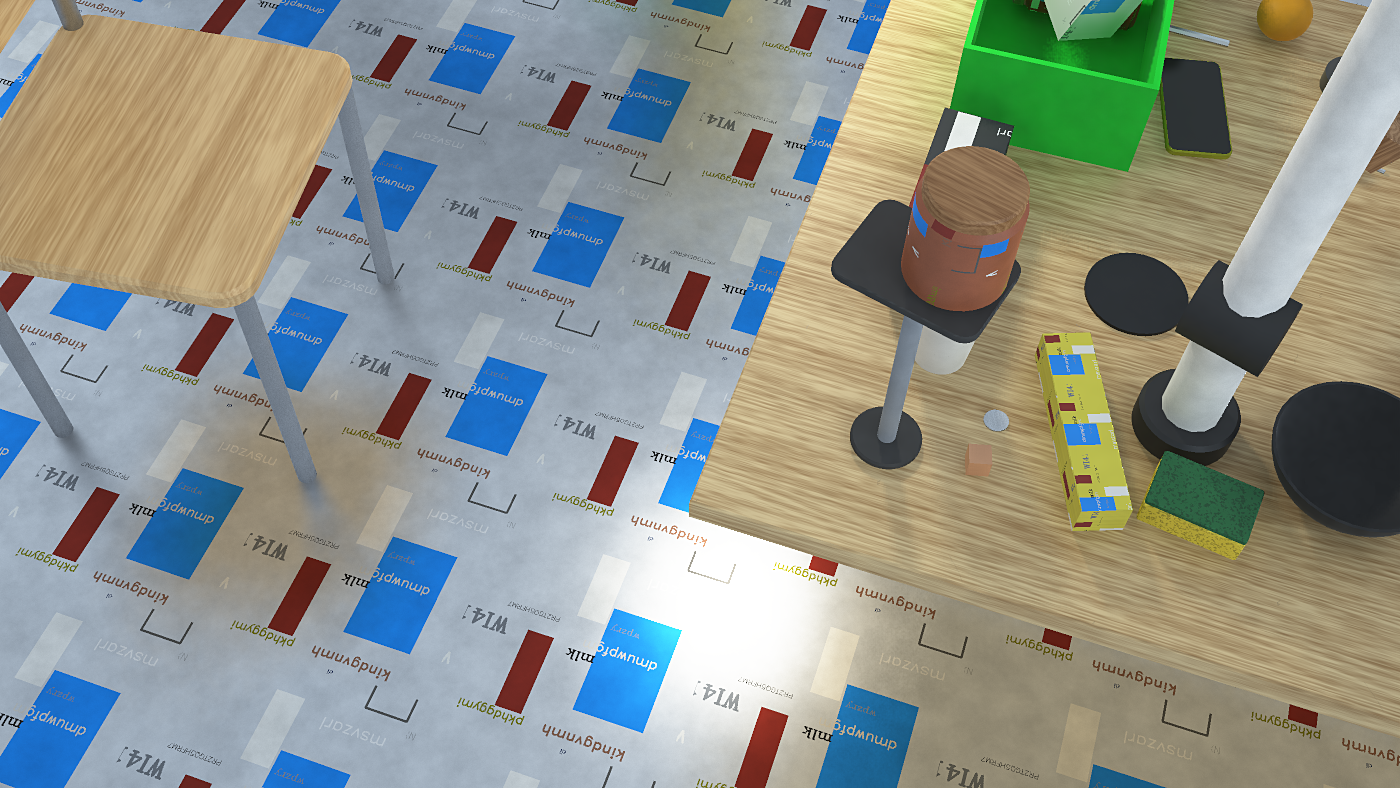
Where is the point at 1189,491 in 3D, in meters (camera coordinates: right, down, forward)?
(0.438, 0.087, 1.349)

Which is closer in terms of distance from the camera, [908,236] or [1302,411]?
[908,236]

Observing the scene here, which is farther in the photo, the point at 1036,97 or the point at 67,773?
the point at 67,773

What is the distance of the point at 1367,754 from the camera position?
79.53 inches

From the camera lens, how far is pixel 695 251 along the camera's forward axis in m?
2.48

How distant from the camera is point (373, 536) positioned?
2.17 metres

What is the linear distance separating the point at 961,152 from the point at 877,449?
1.173ft

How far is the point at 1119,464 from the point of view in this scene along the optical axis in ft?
4.46

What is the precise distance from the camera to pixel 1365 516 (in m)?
1.37

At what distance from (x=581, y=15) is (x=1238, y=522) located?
1812mm

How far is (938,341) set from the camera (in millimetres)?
1407

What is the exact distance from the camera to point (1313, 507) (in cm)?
131.7

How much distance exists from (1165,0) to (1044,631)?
35.52 inches

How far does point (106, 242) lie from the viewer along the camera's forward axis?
187.0 cm

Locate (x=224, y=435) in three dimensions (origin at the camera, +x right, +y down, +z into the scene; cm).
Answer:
(-71.2, 6.2, 225.7)

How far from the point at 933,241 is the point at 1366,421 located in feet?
1.81

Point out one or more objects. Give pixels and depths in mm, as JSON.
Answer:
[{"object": "jar", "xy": [965, 228], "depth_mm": 1095}]

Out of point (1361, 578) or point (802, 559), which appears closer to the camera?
point (1361, 578)
